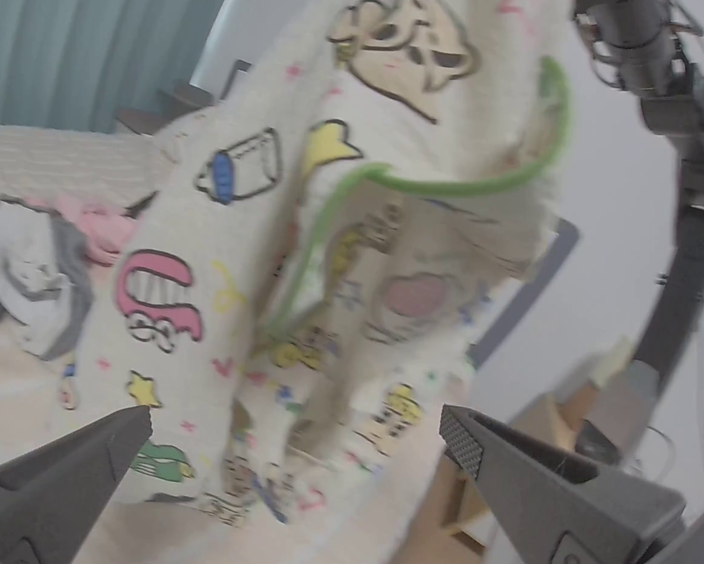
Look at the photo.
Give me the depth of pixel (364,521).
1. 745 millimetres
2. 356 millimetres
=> 2.
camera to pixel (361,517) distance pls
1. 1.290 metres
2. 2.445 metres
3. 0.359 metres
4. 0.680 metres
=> 3.
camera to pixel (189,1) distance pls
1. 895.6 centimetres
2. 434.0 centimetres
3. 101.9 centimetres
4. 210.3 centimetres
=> 3.
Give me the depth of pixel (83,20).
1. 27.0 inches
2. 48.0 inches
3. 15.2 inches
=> 1.
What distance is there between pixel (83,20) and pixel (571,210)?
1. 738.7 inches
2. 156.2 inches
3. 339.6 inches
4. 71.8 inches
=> 4.
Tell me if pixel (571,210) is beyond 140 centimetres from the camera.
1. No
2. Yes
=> 1.
